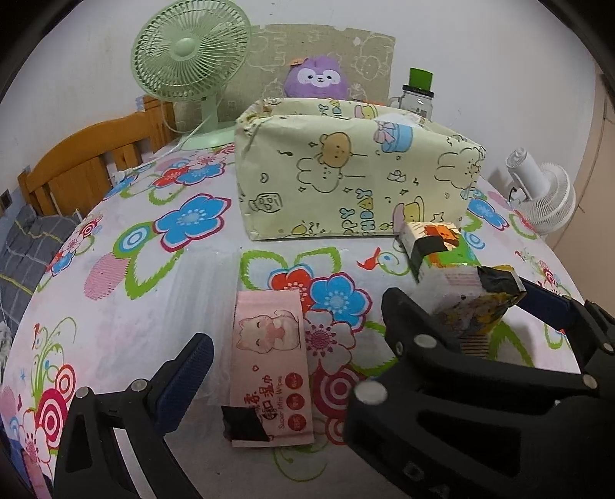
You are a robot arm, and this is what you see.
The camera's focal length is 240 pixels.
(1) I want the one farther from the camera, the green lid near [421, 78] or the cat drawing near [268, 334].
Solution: green lid
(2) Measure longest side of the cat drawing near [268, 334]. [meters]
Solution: 0.035
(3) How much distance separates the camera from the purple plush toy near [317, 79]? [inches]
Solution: 14.8
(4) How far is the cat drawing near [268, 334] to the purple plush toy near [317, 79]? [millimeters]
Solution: 496
